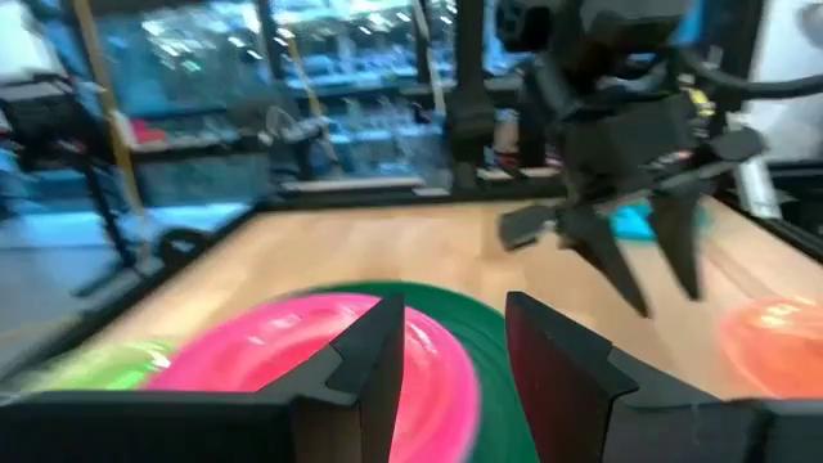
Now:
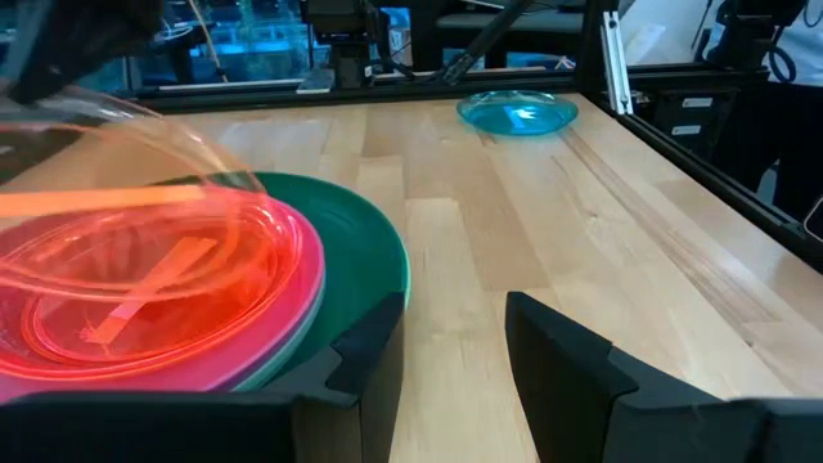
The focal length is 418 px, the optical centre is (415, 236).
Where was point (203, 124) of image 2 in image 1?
[333, 221]
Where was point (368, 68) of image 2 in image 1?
[481, 170]
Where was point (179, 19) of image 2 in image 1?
[302, 118]
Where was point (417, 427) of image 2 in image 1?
out of view
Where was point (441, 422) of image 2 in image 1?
out of view
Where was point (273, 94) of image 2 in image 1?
[395, 194]
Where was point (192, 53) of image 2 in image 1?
[312, 147]
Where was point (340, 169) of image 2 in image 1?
[462, 272]
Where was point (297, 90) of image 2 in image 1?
[416, 191]
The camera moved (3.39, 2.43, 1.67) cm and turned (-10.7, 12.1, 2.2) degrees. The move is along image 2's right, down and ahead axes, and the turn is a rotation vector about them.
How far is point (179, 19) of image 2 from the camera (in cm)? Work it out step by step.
Match in image 1: (302, 118)
Lens distortion: small
Without the rotation = (302, 118) rotated by (10.7, -12.1, -2.2) degrees = (179, 19)
Shift in x = 179 - 179 = 0 px, too small to triangulate
Depth by eye: about 197.0 cm
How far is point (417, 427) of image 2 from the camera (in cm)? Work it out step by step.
Match in image 1: out of view, so can't triangulate
Depth by eye: about 20.2 cm
